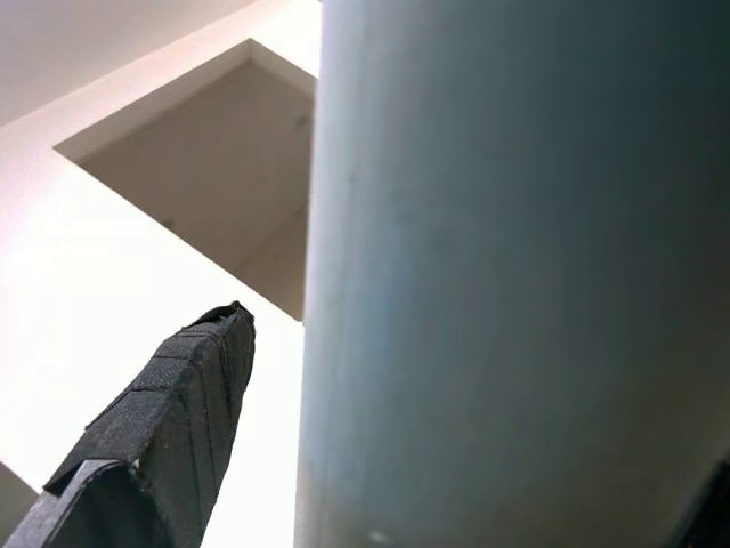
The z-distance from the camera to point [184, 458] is 69 mm.
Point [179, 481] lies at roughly 68 mm from the camera.
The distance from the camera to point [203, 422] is 75 mm.
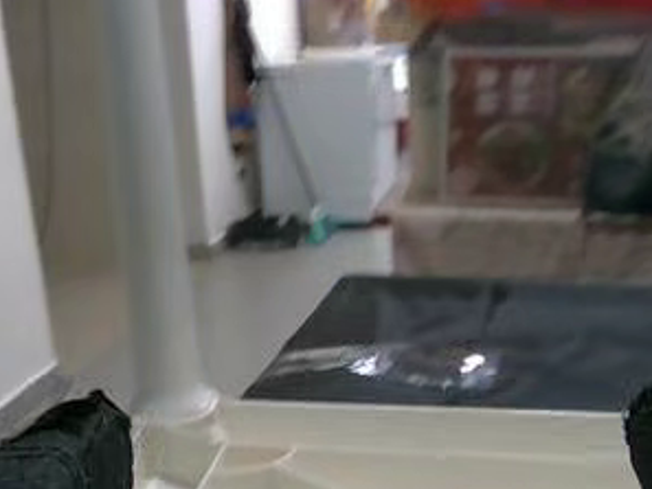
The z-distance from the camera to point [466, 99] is 1154 mm.
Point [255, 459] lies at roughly 448 mm from the camera.
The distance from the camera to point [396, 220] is 1168 mm.
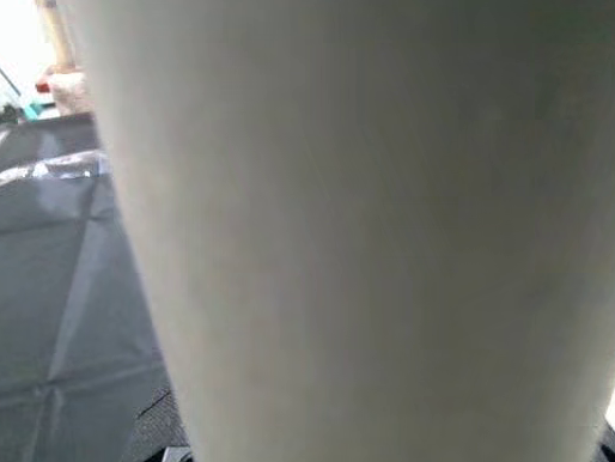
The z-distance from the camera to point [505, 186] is 40 mm.
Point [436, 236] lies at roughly 42 mm from the camera.
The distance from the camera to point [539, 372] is 48 mm.
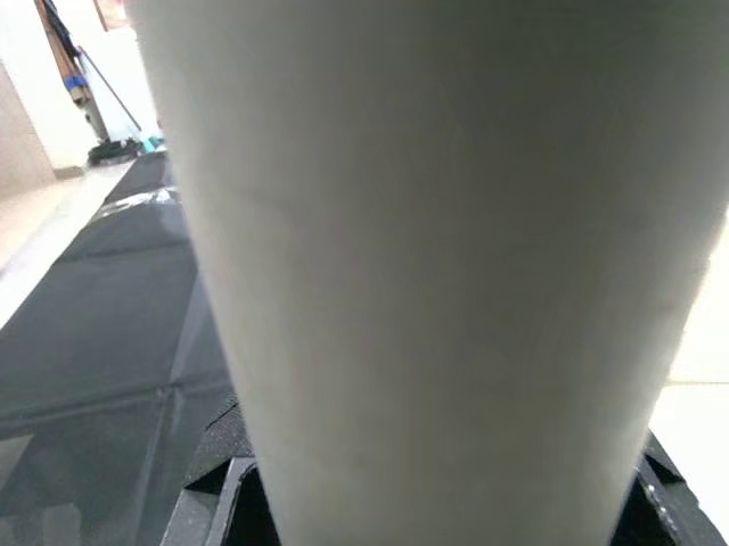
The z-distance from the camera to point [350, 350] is 47 mm.
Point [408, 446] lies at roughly 52 mm from the camera.
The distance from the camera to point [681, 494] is 62 mm.
